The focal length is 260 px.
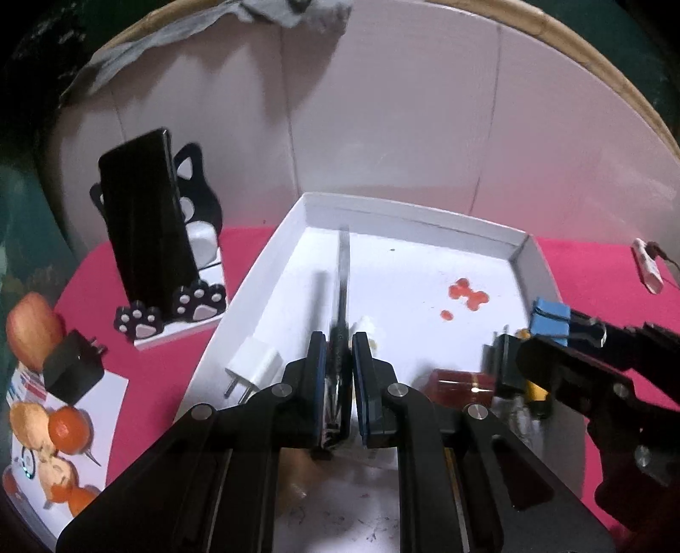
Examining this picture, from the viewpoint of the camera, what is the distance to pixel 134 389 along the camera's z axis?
0.509ft

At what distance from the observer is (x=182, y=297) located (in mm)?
168

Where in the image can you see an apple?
(32,332)

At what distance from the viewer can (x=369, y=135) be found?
0.216 metres

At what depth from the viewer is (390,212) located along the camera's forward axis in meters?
0.255

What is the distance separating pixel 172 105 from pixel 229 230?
0.532ft

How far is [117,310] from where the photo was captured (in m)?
0.151

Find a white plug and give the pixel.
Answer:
[255,366]

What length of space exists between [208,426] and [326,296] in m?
0.167

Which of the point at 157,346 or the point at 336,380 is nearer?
the point at 336,380

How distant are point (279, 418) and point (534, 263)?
0.264 metres

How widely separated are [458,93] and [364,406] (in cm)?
25.5

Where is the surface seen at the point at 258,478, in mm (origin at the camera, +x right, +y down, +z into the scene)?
(-18, 46, 45)

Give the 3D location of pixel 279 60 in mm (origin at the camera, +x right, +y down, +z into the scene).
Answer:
(-49, -186, 162)

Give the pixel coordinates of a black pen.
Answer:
[343,272]

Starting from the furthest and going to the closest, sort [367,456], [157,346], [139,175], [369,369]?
[157,346]
[139,175]
[367,456]
[369,369]

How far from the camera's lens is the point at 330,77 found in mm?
176

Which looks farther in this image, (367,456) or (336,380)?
(367,456)

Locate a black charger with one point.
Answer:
(72,370)

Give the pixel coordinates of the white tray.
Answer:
(408, 211)

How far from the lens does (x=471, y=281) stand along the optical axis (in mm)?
230

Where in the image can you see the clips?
(551, 321)

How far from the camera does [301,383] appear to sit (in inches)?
3.33
